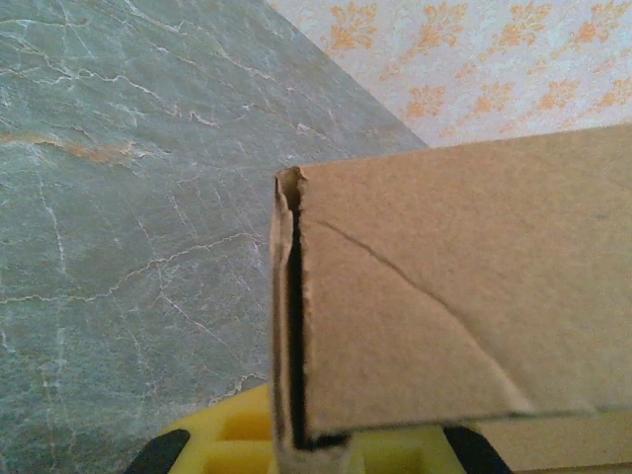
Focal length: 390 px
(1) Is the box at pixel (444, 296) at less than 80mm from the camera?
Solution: yes
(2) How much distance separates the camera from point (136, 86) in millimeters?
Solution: About 169mm.
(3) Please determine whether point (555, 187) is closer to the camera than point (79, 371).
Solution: yes
